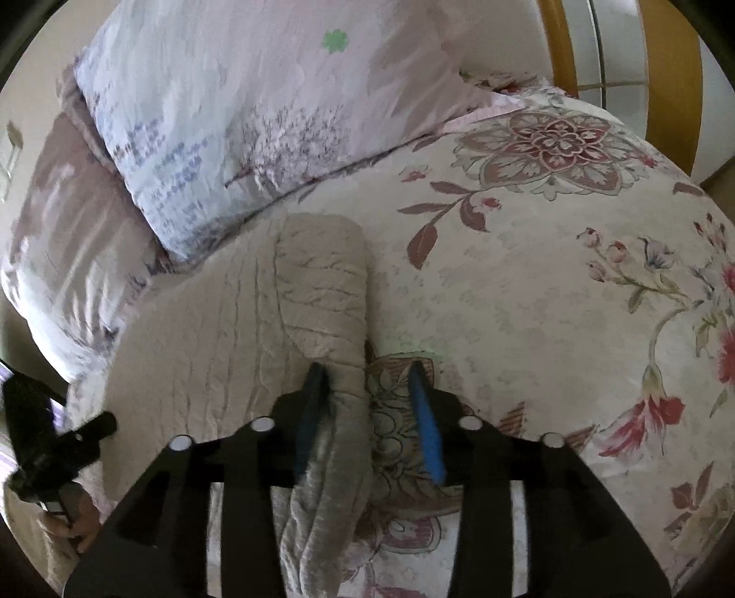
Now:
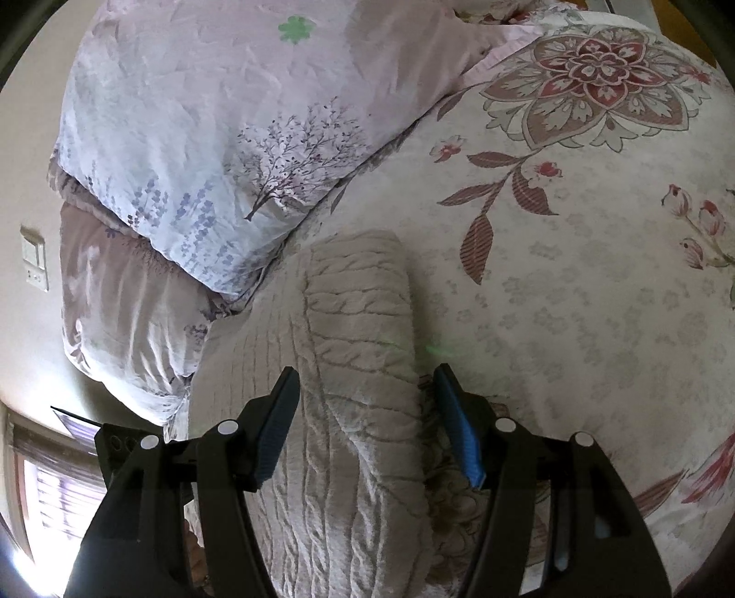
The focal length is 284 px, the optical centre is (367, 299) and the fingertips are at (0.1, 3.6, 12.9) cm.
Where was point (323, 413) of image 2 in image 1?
[282, 341]
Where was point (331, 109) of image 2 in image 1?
[334, 115]
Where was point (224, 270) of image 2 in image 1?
[184, 227]
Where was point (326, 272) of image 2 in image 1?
[297, 235]
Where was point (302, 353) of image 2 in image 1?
[265, 290]
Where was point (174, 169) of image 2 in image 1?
[182, 116]
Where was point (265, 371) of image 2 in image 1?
[218, 306]
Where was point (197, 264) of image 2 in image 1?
[161, 215]
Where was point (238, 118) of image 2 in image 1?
[257, 93]
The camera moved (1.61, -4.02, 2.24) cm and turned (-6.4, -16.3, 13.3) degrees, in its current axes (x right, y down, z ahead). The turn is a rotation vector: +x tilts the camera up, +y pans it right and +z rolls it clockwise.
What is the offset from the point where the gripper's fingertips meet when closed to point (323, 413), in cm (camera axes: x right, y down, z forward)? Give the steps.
Same point in image 1: (282, 341)
Lens distortion: small
Without the rotation = (282, 341) rotated by (6.4, 16.3, -13.3) degrees = (373, 316)
Disparity in y = 316 - 413 = -97 px
Pixels from centre = 316 - 299 = 17 px
Depth = (focal length × move down - pixels from centre × move ahead) / disparity = (284 × (-4.02) - 17 × 2.24) / (-97) = (-1141.68 - 38.08) / (-97) = -1179.76 / (-97) = 12.2 cm
Right of the camera ≈ -2.0 cm
Down from the camera ≈ 5.2 cm
Offset = (right, down, depth) - fingertips = (-2.0, 5.2, 12.2) - (0.1, 3.6, 12.9) = (-2.1, 1.6, -0.7) cm
Would the fingertips close on that exact spot? maybe
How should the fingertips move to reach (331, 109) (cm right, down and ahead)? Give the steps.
Same point in image 1: (334, 115)
Lens distortion: too large to triangulate
Depth by eye ≈ 17.7 cm
Right of the camera ≈ -2.6 cm
Down from the camera ≈ -14.1 cm
Offset = (right, down, depth) - fingertips = (-2.6, -14.1, 17.7) - (0.1, 3.6, 12.9) = (-2.7, -17.7, 4.8) cm
Would the fingertips close on that exact spot? no
